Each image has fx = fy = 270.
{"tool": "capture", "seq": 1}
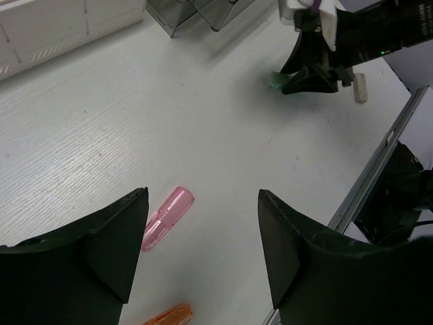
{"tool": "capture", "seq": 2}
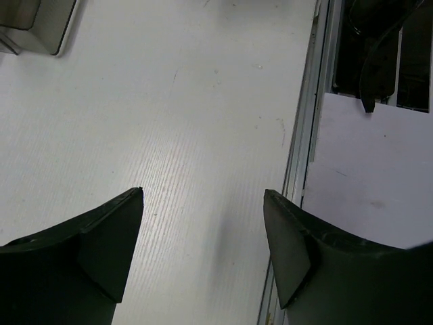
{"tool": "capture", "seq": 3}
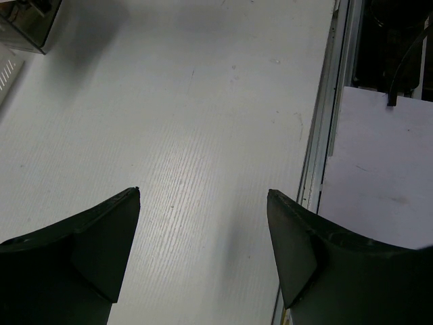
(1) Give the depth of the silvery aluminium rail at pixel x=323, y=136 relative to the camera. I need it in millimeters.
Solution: 308 millimeters
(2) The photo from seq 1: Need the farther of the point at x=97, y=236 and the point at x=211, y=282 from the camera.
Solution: the point at x=211, y=282
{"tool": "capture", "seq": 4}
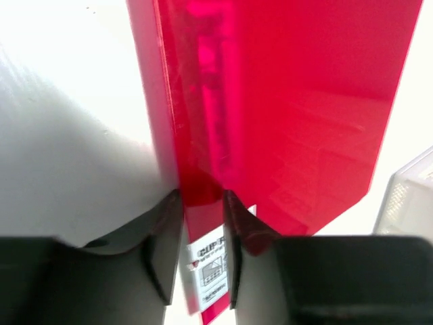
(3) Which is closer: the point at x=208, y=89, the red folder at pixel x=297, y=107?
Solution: the point at x=208, y=89
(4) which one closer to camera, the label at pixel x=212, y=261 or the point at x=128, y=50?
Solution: the point at x=128, y=50
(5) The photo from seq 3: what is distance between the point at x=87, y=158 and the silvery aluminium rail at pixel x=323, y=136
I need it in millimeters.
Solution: 288 millimeters
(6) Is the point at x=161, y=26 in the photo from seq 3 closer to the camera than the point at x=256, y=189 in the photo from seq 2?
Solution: no
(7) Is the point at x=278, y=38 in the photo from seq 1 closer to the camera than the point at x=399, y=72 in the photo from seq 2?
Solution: no
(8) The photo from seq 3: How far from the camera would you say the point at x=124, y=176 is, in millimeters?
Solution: 321 millimeters
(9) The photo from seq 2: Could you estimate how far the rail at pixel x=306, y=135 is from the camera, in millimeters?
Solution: 313 millimeters
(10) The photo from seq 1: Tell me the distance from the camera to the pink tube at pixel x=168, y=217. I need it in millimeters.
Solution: 313 millimeters
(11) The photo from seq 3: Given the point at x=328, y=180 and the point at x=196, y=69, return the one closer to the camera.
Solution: the point at x=328, y=180
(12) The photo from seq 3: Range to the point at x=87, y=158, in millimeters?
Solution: 332 millimeters
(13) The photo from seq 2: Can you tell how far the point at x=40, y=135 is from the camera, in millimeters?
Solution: 326 millimeters
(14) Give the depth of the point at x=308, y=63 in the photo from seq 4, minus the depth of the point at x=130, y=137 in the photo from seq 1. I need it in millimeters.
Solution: -154 millimeters
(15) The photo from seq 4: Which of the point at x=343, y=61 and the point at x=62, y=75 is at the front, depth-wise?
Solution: the point at x=62, y=75
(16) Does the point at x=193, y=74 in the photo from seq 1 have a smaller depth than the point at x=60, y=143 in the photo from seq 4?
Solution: no
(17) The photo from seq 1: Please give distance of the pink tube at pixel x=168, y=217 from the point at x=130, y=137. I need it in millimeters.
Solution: 108 millimeters
